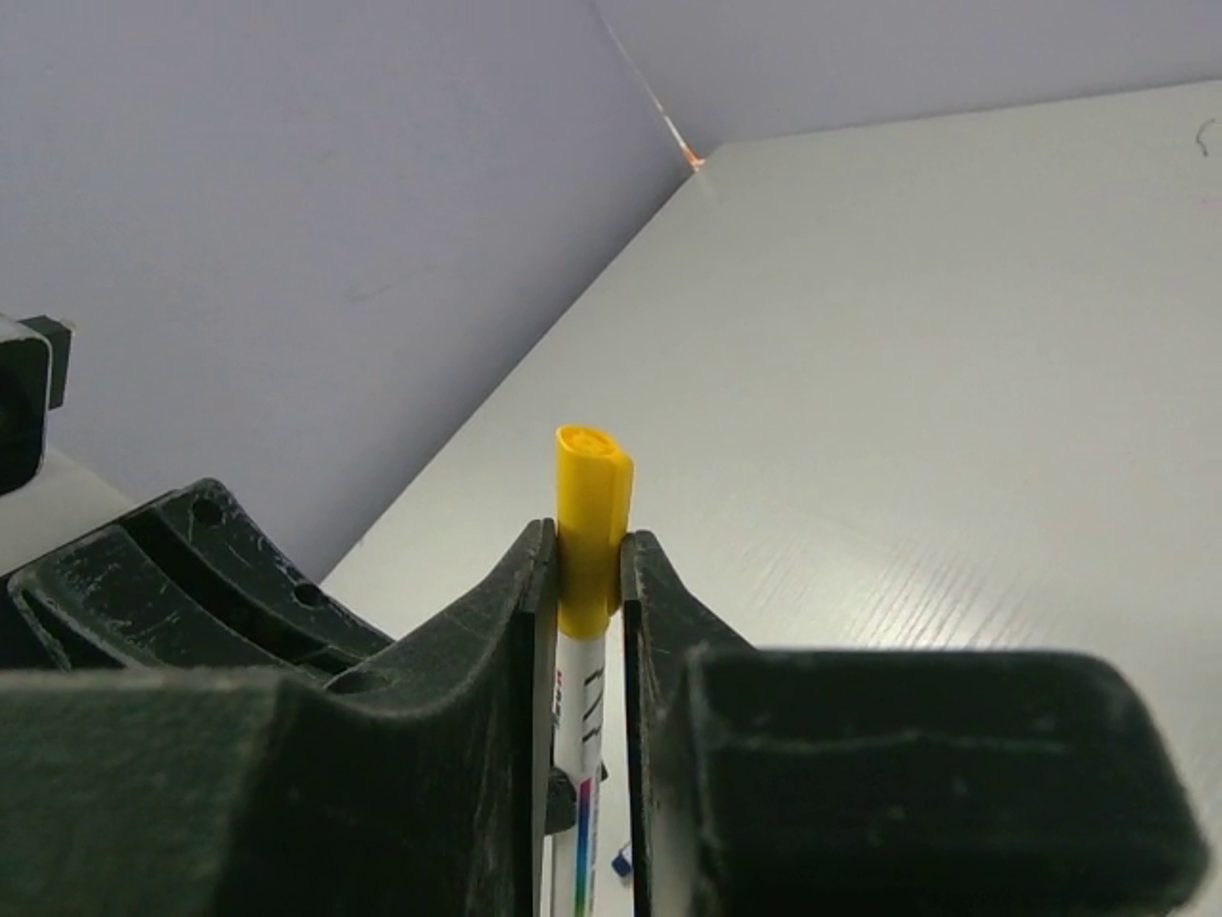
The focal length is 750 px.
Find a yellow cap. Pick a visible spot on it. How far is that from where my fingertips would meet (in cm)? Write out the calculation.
Where the fingertips would meet: pixel (609, 538), depth ≈ 14.9 cm
Yellow cap: pixel (592, 463), depth ≈ 14.0 cm
Ahead = object depth - fingertip depth = 14.0 - 14.9 = -0.9 cm
Right of the fingertips ≈ -0.3 cm
Down from the fingertips ≈ -1.5 cm
Total distance = √(ahead² + right² + down²) = √((-0.9)² + (-0.3)² + (-1.5)²) = 1.8 cm
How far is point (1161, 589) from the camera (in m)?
0.294
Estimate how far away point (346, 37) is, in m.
0.654
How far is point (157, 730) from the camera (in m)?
0.032
